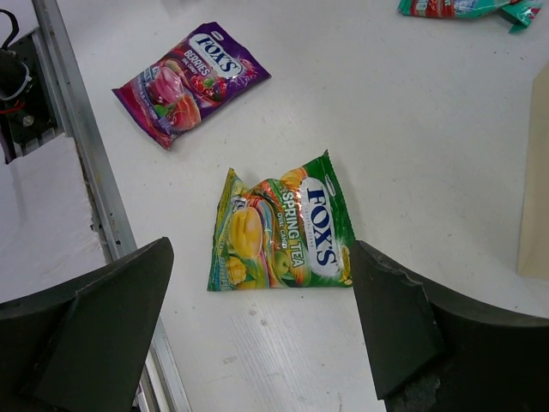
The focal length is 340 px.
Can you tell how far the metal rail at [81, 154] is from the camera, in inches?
18.8 inches

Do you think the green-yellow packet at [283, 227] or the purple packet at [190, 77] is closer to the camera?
the green-yellow packet

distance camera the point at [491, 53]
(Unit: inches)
14.5 inches

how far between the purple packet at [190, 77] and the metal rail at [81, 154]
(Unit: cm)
20.1 centimetres

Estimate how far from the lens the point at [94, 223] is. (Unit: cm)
43.2 centimetres

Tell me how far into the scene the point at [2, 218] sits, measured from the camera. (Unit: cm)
47.9 centimetres

